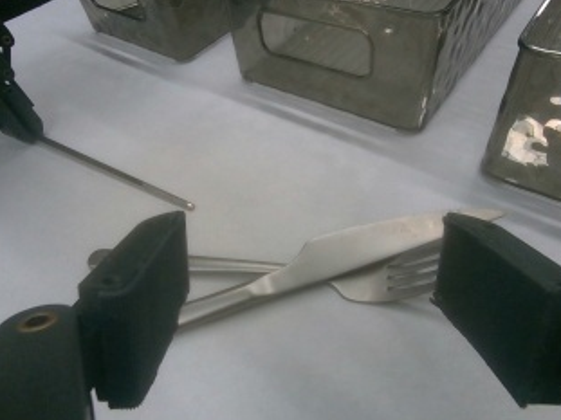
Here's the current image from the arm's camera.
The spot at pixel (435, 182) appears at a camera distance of 22 centimeters.
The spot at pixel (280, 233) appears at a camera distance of 21 centimeters.
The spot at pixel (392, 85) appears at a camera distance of 23 centimeters.
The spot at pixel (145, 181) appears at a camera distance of 25 centimeters.
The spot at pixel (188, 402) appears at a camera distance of 16 centimeters.
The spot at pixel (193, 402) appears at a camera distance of 16 centimeters.
